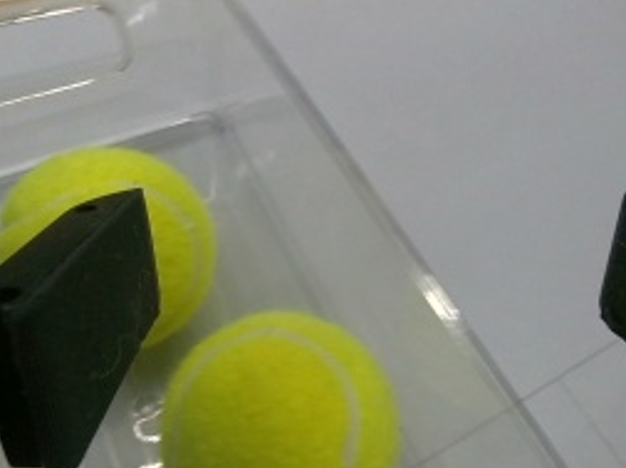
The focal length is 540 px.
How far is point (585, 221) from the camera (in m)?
0.254
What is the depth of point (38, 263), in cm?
7.2
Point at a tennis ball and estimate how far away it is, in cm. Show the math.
Pixel: (278, 422)
Opposite edges: (164, 435), (397, 435)
Size in pixels = 397 - 164 = 233 px
Actual size: about 6.0 cm
Depth = focal length * actual size / size in pixels = 540 * 6.0 / 233 = 13.9 cm
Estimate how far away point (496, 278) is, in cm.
23.2
